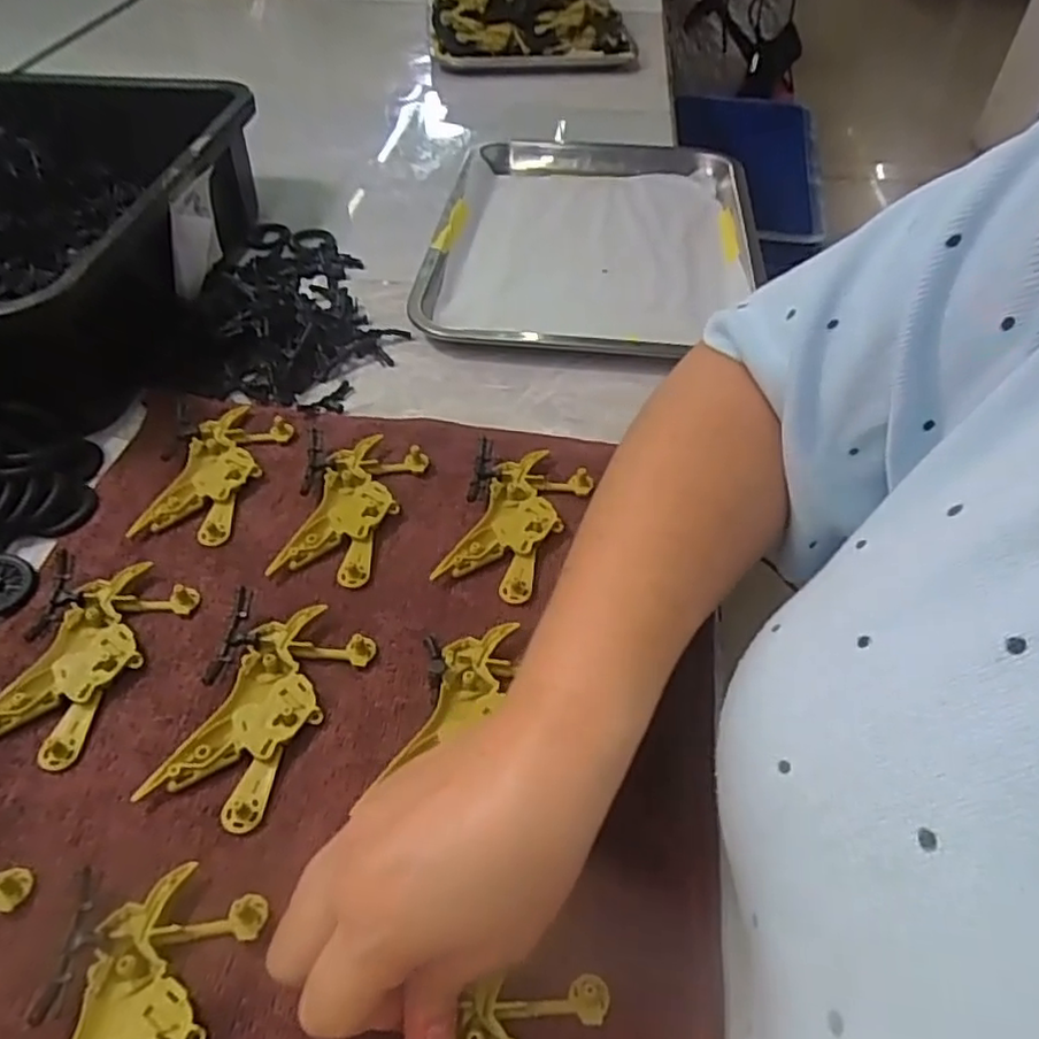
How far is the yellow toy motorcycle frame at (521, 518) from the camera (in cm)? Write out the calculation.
Edges: (582, 467), (505, 602)
Actual size ≈ 8.5 cm
Apparent size = √((582 - 505)² + (602 - 467)²) = 155 px
Focal length ≈ 740 px
Distance from the camera = focal length · actual size / apparent size = 740 · 8.5 / 155 = 40.6 cm
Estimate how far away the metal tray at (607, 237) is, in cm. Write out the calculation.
Edges: (426, 248), (765, 273)
Actual size ≈ 28.5 cm
Apparent size = √((765 - 426)² + (273 - 248)²) = 340 px
Distance from the camera = focal length · actual size / apparent size = 740 · 28.5 / 340 = 62.0 cm
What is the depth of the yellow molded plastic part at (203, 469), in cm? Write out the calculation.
Edges: (127, 536), (294, 427)
Actual size ≈ 11.5 cm
Apparent size = √((294 - 127)² + (536 - 427)²) = 199 px
Distance from the camera = focal length · actual size / apparent size = 740 · 11.5 / 199 = 42.8 cm
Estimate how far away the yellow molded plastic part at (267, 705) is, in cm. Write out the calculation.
Edges: (364, 635), (223, 829)
Actual size ≈ 10.6 cm
Apparent size = √((364 - 223)² + (829 - 635)²) = 240 px
Distance from the camera = focal length · actual size / apparent size = 740 · 10.6 / 240 = 32.7 cm
